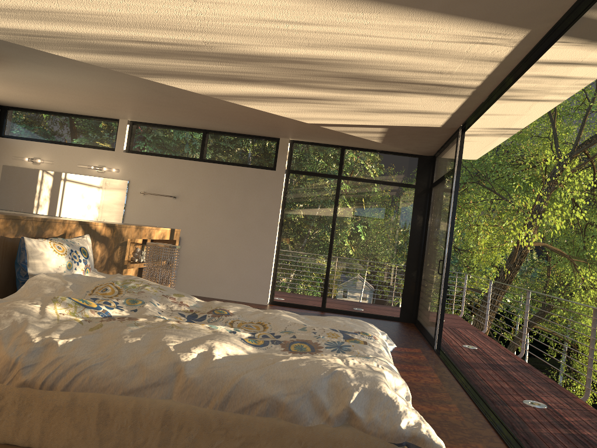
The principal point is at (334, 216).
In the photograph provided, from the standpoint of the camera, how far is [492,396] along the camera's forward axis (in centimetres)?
401

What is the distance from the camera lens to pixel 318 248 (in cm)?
767

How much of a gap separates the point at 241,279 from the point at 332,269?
1355 millimetres

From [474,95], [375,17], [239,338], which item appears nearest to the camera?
[239,338]

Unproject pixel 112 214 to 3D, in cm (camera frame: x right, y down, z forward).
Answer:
(-330, -3, 768)

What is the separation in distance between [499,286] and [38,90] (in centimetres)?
864

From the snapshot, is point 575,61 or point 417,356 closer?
point 575,61

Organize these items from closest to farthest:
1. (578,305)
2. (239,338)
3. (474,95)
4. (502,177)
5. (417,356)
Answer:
(239,338) → (474,95) → (417,356) → (578,305) → (502,177)

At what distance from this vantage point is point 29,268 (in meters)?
2.65

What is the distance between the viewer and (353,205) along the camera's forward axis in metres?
7.69

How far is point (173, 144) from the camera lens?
7.81 meters

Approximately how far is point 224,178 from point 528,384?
5009 millimetres

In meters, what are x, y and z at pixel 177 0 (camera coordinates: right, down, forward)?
(-0.79, -1.09, 2.61)

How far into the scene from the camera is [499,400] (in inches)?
154

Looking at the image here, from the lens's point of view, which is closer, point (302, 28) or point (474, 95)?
point (302, 28)

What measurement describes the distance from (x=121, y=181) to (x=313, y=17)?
227 inches

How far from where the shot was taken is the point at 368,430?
64.1 inches

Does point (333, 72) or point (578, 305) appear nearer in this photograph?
point (333, 72)

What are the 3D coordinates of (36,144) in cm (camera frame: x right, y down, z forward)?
(-451, -109, 779)

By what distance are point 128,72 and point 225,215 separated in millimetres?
4123

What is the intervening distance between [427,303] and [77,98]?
4.75 meters

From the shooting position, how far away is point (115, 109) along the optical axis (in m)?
6.45

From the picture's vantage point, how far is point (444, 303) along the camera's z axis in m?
5.77
